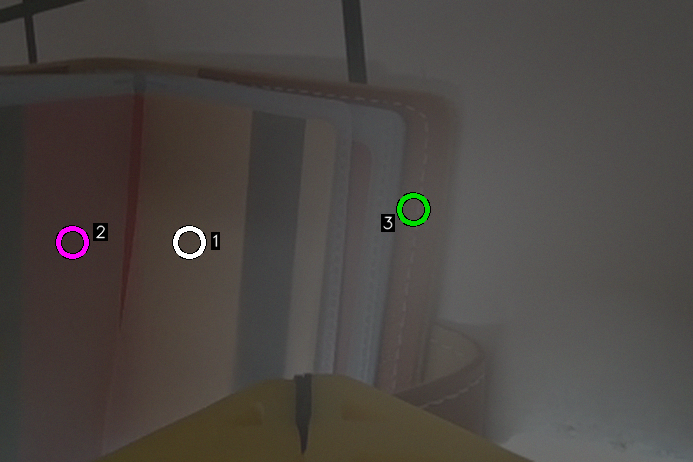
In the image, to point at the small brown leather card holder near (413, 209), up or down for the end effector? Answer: up
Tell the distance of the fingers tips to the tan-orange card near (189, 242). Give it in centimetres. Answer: 6.4
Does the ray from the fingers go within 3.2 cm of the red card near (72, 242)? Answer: nope
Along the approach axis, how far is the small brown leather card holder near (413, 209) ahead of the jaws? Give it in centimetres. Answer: 3.6
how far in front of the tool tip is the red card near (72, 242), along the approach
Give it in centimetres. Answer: 5.2
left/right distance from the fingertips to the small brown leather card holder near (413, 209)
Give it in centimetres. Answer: right by 1.9
